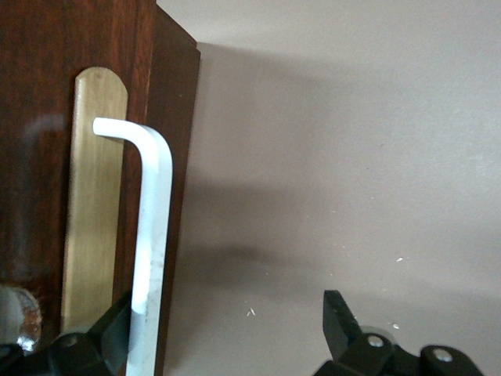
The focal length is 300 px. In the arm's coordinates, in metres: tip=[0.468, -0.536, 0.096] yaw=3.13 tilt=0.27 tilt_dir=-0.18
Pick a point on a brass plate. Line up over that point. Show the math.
Brass plate: at (95, 227)
Going straight down, the gripper lands at: (273, 256)
Error right in the image ≈ -0.067 m
Error up in the image ≈ 0.045 m
Image right, in the arm's axes = (cos(yaw), sin(yaw)) = (cos(3.13), sin(3.13)) = (-1.000, 0.012)
Image up, in the arm's axes = (-sin(yaw), cos(yaw)) = (-0.012, -1.000)
Move = error right × image right + error up × image up = -0.067 × (-1.000, 0.012) + 0.045 × (-0.012, -1.000) = (0.066, -0.046) m
Target = tip + move = (0.468, -0.536) + (0.066, -0.046) = (0.534, -0.582) m
Length of the move = √(0.066² + (-0.046)²) = 0.080 m
Already lined up (within 0.02 m)? 0.080 ≥ 0.02, so no
